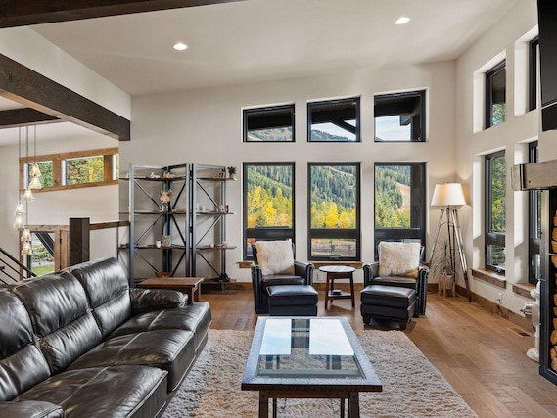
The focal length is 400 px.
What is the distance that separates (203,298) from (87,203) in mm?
4141

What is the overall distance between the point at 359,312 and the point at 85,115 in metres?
4.29

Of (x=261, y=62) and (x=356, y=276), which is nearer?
(x=261, y=62)

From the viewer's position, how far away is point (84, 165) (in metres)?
8.72

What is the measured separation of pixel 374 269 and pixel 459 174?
7.97 feet

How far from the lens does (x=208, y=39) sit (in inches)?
181

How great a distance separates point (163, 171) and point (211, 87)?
1587 millimetres

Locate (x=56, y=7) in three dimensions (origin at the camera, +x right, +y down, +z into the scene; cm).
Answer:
(-165, -149, 303)

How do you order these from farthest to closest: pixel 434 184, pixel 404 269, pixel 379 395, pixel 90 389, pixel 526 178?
pixel 434 184
pixel 404 269
pixel 526 178
pixel 379 395
pixel 90 389

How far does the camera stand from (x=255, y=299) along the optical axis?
4.92 meters

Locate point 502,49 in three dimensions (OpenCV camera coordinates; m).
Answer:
(2.79, -1.99, 4.95)

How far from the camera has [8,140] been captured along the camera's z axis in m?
8.56

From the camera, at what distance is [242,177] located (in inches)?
263

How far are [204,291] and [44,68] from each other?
12.4 feet

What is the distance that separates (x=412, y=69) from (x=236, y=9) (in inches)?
143

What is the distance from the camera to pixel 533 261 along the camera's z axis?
462 cm

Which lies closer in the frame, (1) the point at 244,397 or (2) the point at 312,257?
(1) the point at 244,397

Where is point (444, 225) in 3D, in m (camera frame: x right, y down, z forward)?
(2.66, 0.27, 6.38)

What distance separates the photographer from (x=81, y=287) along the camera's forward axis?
294 centimetres

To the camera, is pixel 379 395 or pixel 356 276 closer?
pixel 379 395

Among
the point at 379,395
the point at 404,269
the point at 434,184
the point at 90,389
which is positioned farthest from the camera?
the point at 434,184

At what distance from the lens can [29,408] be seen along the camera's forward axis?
157 cm

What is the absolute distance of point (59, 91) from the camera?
4.56 metres
